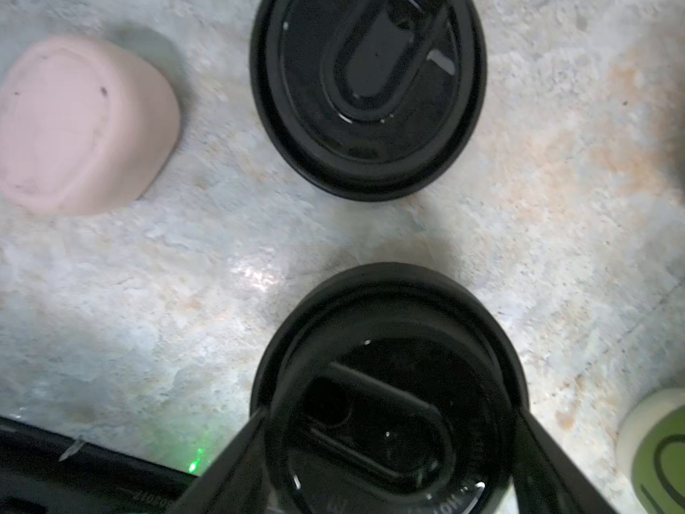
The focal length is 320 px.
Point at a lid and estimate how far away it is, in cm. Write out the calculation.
Pixel: (370, 61)
Endpoints: (251, 75), (485, 75)
Apparent size = 485 − 251 = 234 px
Real size ≈ 7.8 cm
Distance from the camera = focal length × real size ÷ apparent size = 320 × 7.8 ÷ 234 = 10.7 cm
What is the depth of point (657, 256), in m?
0.151
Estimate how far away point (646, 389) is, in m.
0.166
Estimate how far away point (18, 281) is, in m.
0.131
